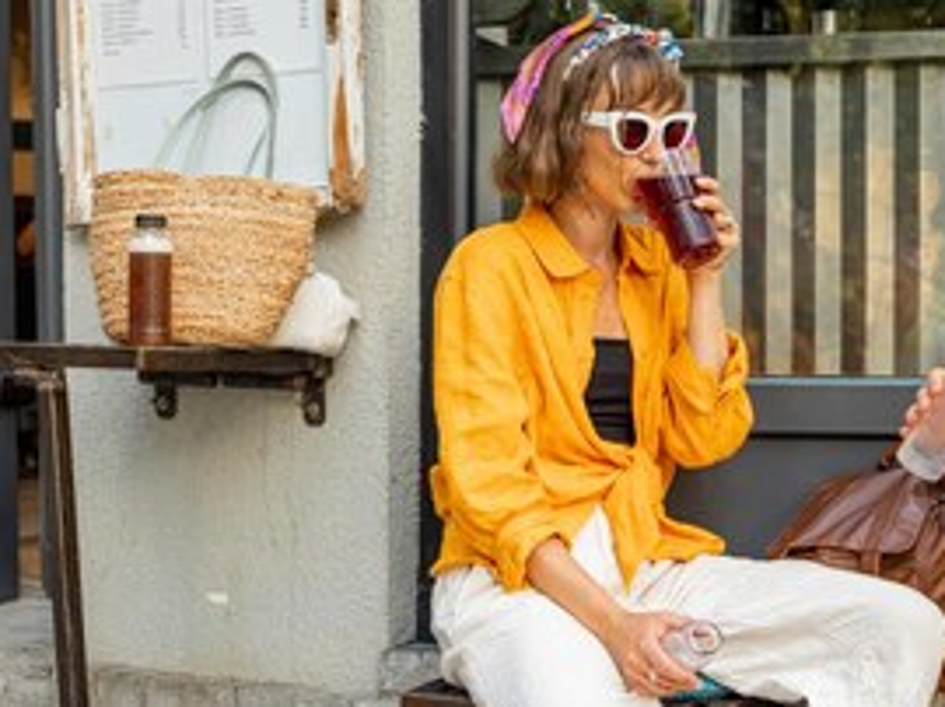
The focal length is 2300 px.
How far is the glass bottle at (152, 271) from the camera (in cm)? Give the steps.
Opposite edges: (149, 212), (149, 347)
Real span ≈ 21.1 cm
Apparent span = 347 − 212 = 135 px
Depth = focal length × real span / apparent span = 2300 × 21.1 / 135 = 359.5 cm
